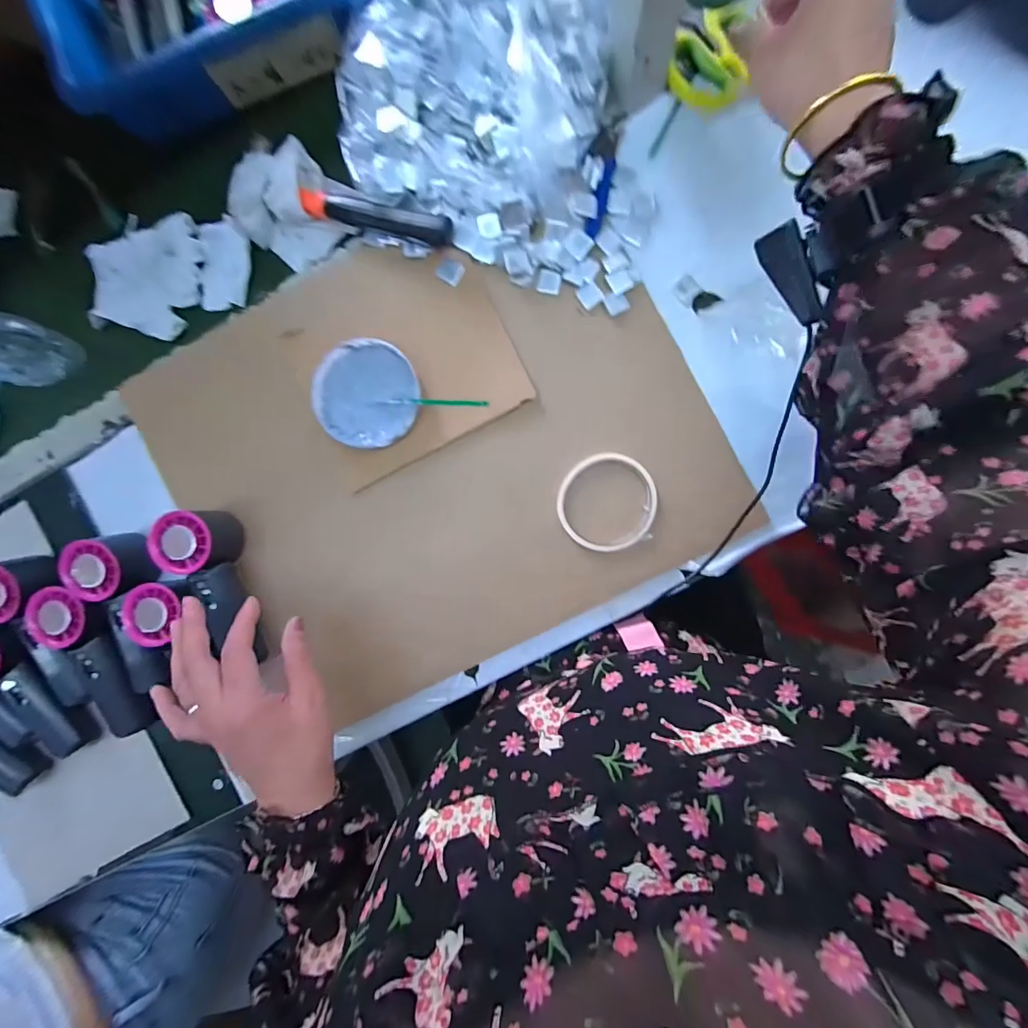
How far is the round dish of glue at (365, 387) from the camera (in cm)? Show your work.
Endpoints: (309, 392), (421, 392)
Actual span: about 10.6 cm
Apparent span = 421 - 309 = 112 px
Focal length: about 440 px
Depth = focal length * actual span / apparent span = 440 * 10.6 / 112 = 41.6 cm
